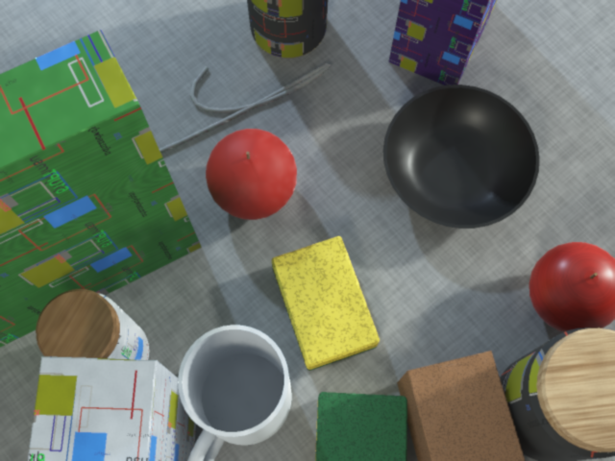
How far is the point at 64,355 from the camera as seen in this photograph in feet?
1.822

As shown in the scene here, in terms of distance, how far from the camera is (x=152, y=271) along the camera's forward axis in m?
0.693

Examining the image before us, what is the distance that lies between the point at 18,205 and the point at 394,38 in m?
0.385

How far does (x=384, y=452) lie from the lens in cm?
61.1

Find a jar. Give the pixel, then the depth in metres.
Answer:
(88, 328), 0.561 metres

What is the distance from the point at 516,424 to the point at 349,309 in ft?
0.521

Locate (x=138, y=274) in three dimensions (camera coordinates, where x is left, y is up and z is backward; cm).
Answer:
(14.5, -3.8, -68.2)

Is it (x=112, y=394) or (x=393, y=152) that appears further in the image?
(x=393, y=152)

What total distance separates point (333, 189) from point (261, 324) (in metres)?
0.138

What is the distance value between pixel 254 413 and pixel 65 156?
0.296m

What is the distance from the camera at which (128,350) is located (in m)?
0.595

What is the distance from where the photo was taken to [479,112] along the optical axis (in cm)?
72.4

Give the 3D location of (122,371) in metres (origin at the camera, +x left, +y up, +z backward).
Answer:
(0.111, -0.084, -0.476)

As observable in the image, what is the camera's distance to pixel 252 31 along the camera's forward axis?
0.752m

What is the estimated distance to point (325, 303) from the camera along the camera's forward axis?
66.0cm

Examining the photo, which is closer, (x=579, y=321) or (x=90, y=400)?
(x=90, y=400)

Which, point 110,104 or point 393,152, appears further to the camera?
point 393,152

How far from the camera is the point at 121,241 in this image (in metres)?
0.600
